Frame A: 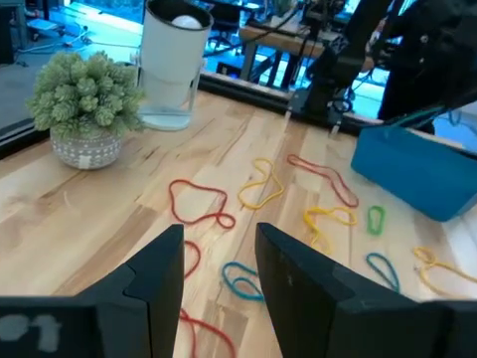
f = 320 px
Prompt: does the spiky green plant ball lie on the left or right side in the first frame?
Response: left

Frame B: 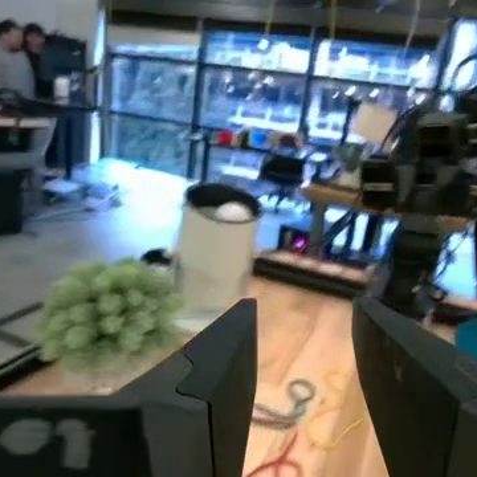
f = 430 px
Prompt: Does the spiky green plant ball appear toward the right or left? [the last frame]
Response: left

